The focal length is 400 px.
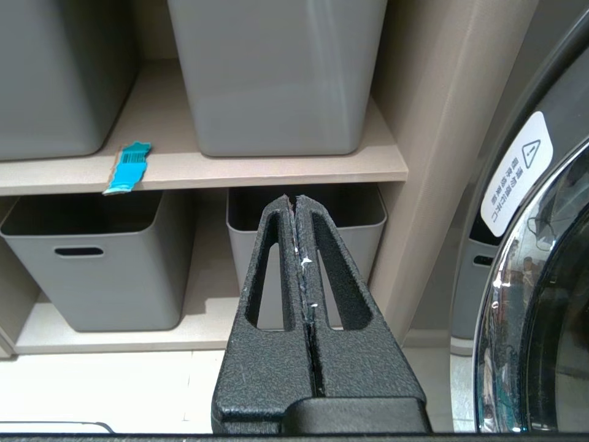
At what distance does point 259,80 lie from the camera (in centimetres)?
48.0

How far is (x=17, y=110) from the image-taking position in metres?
0.492

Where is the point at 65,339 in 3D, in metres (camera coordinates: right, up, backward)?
(-0.474, -0.246, -0.781)

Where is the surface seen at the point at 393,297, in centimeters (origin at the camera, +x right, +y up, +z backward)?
(16.0, -12.5, -66.6)

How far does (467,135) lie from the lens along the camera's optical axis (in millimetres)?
454

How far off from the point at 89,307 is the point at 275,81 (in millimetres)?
556

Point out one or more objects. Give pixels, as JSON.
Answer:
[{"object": "washing machine door", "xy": [572, 275]}]

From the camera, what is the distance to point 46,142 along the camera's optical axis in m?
0.531

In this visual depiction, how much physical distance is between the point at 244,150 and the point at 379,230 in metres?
0.250

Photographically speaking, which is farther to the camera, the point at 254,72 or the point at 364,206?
the point at 364,206

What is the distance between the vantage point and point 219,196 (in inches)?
41.99

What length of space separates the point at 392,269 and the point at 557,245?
1.172 feet

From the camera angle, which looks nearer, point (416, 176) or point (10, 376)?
point (416, 176)

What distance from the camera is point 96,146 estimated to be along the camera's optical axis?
557mm

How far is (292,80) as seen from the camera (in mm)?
482

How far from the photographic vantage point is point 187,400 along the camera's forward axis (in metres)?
0.747

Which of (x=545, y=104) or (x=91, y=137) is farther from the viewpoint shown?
(x=91, y=137)

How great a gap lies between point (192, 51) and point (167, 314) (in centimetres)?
51.9
